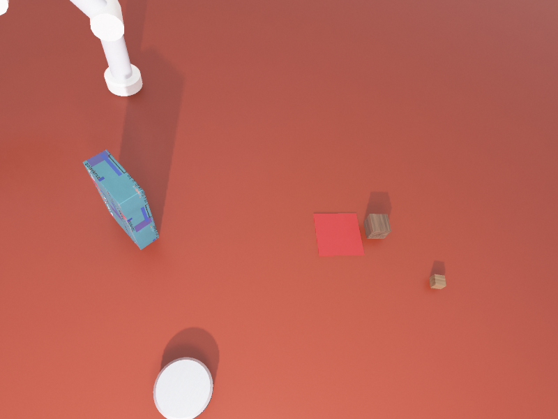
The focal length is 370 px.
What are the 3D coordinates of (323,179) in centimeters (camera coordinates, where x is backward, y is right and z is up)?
(-79.8, 9.5, 6.5)

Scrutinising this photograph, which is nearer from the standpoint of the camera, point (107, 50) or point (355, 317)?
point (355, 317)

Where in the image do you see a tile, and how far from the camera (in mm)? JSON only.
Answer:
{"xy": [337, 234], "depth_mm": 734}

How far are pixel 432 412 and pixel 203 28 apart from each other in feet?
3.261

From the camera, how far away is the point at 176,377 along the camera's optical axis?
0.545 m

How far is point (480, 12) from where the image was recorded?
120.8cm

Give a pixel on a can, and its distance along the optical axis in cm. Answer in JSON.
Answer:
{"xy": [183, 389], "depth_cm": 53.9}

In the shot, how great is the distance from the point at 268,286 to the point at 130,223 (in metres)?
0.257

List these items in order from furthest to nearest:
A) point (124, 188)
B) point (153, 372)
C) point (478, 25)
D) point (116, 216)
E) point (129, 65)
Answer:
point (478, 25) > point (129, 65) > point (116, 216) > point (153, 372) > point (124, 188)

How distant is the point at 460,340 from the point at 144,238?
23.21 inches

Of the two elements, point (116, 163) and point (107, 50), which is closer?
point (116, 163)

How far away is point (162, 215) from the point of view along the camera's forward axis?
705 millimetres

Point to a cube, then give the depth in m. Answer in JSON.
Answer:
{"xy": [437, 281], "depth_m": 0.696}

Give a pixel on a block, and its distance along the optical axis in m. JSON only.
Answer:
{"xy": [376, 226], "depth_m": 0.716}

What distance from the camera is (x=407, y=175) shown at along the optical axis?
83.5cm

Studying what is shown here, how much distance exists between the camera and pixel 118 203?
52.3 centimetres

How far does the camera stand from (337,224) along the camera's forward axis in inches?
29.36

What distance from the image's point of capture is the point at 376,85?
38.05 inches

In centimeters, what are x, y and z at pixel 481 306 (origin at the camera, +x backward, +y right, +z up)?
(-70.6, 38.5, -18.5)

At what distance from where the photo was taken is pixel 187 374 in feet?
1.801

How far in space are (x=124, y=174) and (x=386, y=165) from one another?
21.99 inches
